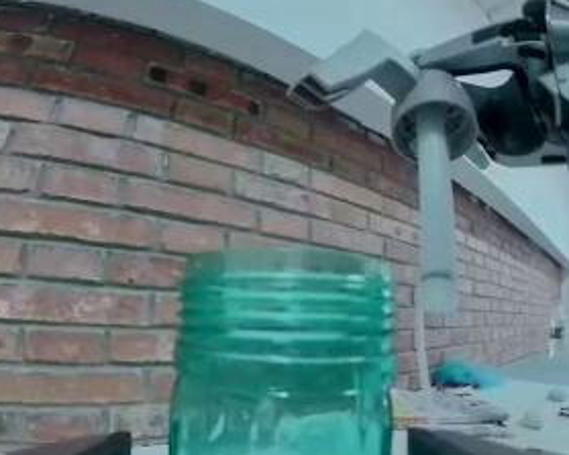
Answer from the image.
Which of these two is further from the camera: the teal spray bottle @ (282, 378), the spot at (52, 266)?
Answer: spot at (52, 266)
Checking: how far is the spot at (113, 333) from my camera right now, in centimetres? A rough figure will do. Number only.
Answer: 39
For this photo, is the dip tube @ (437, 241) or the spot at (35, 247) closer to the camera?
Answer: dip tube @ (437, 241)
